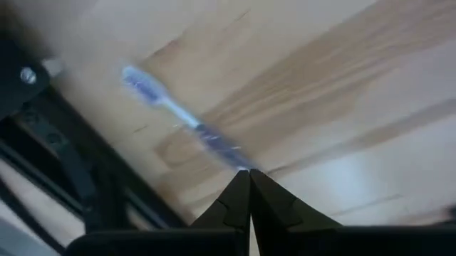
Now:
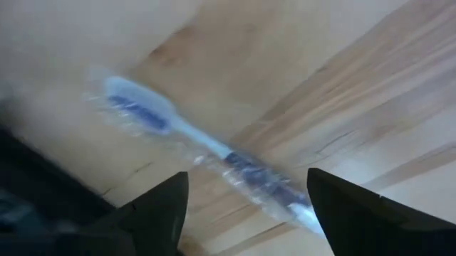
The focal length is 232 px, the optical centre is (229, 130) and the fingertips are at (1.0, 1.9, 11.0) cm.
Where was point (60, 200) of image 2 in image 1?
[86, 141]
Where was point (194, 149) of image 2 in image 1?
[175, 118]
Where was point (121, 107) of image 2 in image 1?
[130, 84]
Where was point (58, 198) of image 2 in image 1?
[84, 139]
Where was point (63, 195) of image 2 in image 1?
[88, 138]
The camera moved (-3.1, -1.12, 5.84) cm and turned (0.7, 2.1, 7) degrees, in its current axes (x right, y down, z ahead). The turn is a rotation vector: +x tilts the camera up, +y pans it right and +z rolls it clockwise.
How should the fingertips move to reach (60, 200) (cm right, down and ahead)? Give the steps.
Match in image 1: (86, 141)
Lens distortion: small
Without the rotation = (86, 141) rotated by (-0.7, -2.1, -7) degrees = (77, 162)
Parallax in y = 162 − 200 = -38 px
Pixels from centre = 162 − 130 = 32 px
Depth = (focal length × move down − pixels from centre × move ahead) / parallax = (232 × (-1.12) − 32 × 5.84) / (-38) = (-259.84 − 186.88) / (-38) = -446.72 / (-38) = 11.8 cm
Right of the camera ≈ -8.7 cm
Down from the camera ≈ 3.7 cm
From the fingertips = (right, down, depth) − fingertips = (-8.7, 3.7, 11.8) − (1.0, 1.9, 11.0) = (-9.7, 1.8, 0.8) cm
Is that point where the fingertips would close? no
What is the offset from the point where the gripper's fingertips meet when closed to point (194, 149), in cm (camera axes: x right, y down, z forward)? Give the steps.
Match in image 1: (175, 118)
Lens distortion: small
Without the rotation = (175, 118) rotated by (-0.7, -2.1, -7) degrees = (165, 128)
Parallax in x = 165 − 194 = -29 px
Pixels from centre = 165 − 229 = -64 px
Depth = (focal length × move right − pixels from centre × move ahead) / parallax = (232 × (-3.1) − (-64) × 5.84) / (-29) = (-719.2 − (-373.76)) / (-29) = -345.44 / (-29) = 11.9 cm
Right of the camera = (x − centre x) × depth / focal length = (194 − 229) × 11.9 / 232 = -1.8 cm
Down from the camera = (y − centre y) × depth / focal length = (149 − 130) × 11.9 / 232 = 1.0 cm
From the fingertips = (right, down, depth) − fingertips = (-1.8, 1.0, 11.9) − (1.0, 1.9, 11.0) = (-2.8, -0.9, 0.9) cm
Is that point where the fingertips would close? maybe
